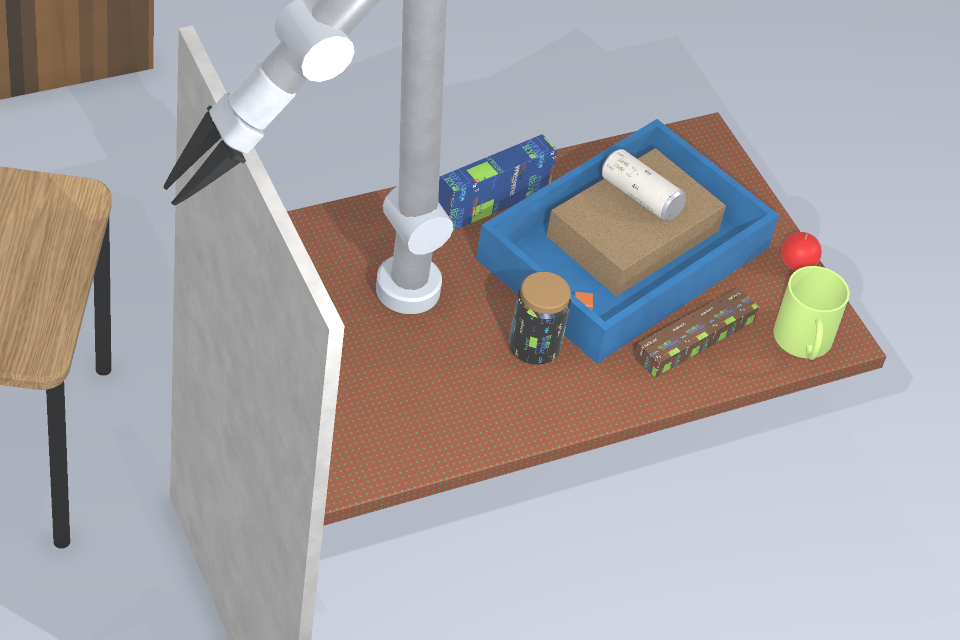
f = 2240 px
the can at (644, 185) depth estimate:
3.37 meters.
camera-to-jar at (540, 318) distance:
3.16 meters.
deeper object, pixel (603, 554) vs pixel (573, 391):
Pixel (603, 554).
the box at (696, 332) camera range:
3.28 meters.
